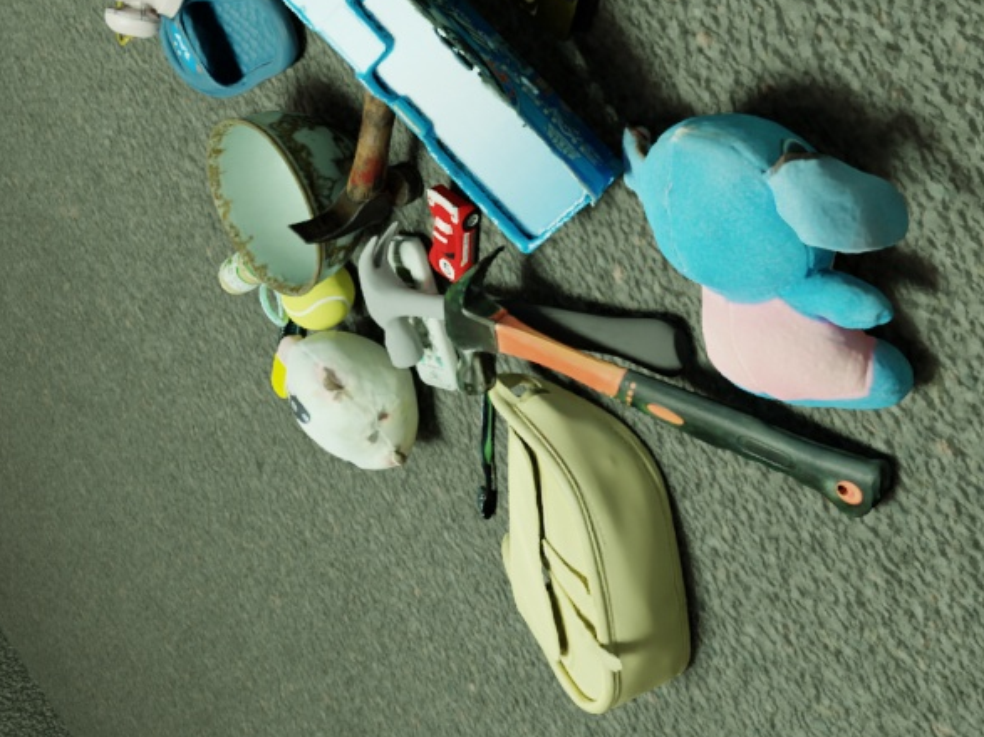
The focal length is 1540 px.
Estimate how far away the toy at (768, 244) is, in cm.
87.7
